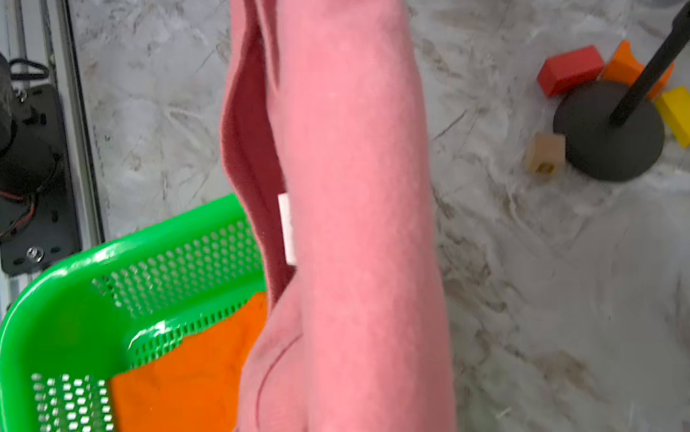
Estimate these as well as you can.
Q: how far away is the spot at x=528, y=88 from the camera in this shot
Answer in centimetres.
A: roughly 50.5 centimetres
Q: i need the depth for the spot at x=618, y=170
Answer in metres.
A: roughly 0.444 metres
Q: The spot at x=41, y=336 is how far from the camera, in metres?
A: roughly 0.323 metres
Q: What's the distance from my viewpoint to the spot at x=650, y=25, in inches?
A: roughly 21.1 inches
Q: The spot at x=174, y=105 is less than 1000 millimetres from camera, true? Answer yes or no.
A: yes
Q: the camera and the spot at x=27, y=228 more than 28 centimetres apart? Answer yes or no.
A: yes
